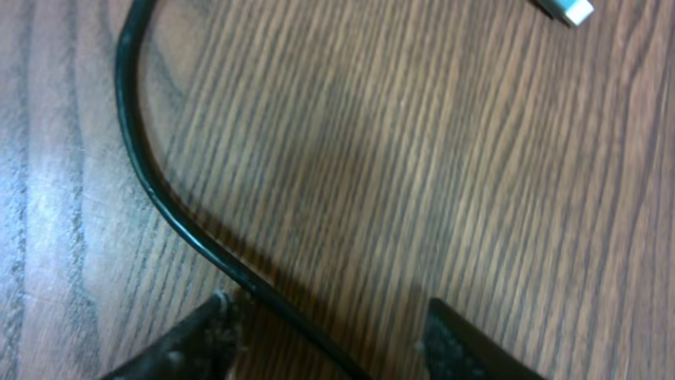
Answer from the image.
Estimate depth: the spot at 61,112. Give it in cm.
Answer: 9.8
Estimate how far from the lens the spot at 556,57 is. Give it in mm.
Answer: 121
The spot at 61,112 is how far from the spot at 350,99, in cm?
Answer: 8.5
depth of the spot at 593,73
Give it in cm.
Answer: 12.3
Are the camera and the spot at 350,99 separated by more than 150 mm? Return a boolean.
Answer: False
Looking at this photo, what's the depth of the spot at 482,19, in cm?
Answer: 11.8
